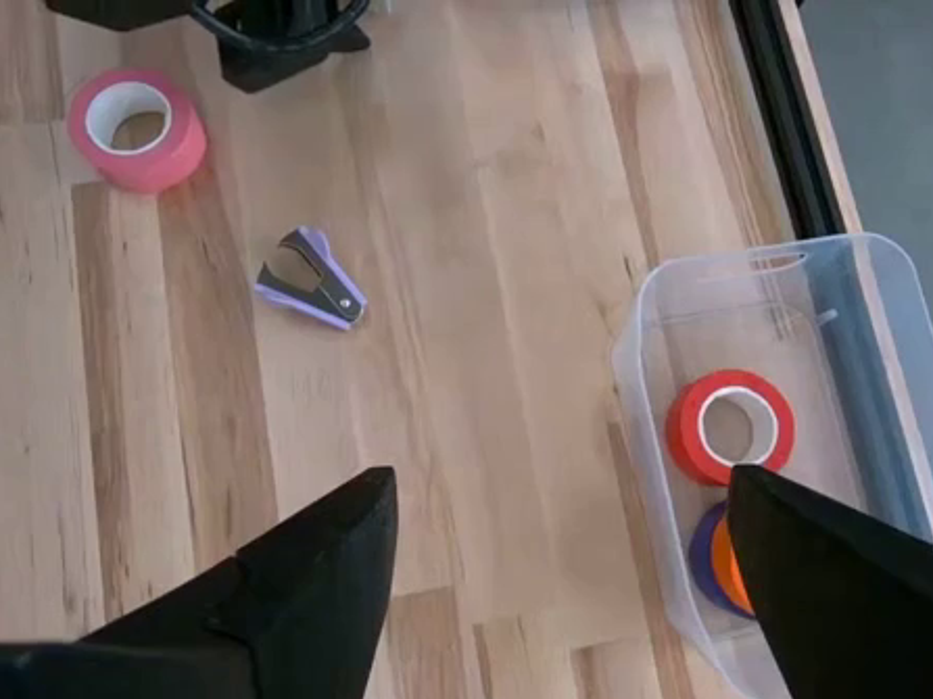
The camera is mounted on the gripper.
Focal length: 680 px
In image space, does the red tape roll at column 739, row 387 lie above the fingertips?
Yes.
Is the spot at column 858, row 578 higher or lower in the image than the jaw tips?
Lower.
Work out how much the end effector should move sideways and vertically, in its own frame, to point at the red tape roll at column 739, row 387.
Right: 11.1 centimetres, down: 7.4 centimetres.
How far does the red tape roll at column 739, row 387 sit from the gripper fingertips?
Approximately 27.2 centimetres.
